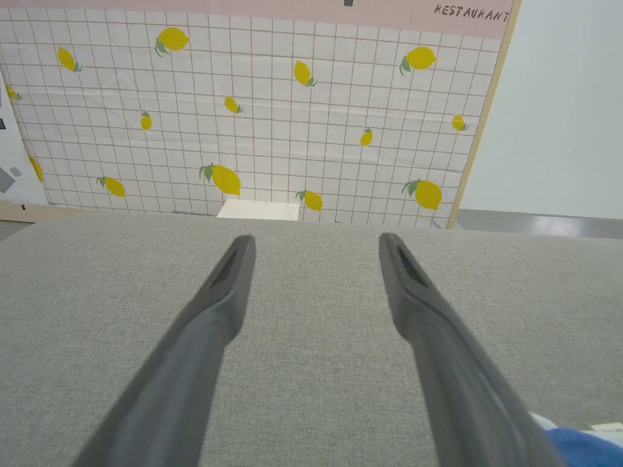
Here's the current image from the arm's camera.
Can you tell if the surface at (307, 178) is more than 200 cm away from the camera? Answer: No
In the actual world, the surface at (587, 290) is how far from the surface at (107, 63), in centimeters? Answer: 101 cm
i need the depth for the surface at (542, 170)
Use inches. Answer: 42 in
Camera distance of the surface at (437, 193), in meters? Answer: 0.92 m
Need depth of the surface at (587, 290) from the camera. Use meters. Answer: 0.33 m
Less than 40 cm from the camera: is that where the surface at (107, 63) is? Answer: No
